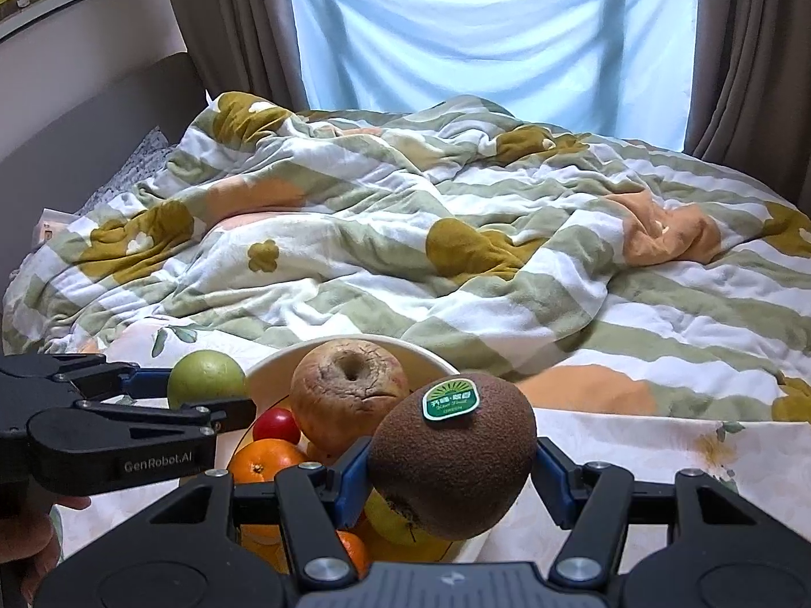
> Could you figure out which of the bowl and the large orange at (255, 463) is farther away?
The bowl is farther.
> Figure out whether the wrinkled brownish apple at (347, 383) or the kiwi at (452, 476) is nearer the camera.
Looks like the kiwi.
> Give me the width of the kiwi at (452, 476), please. No need to be exact.
Roughly 4 cm.
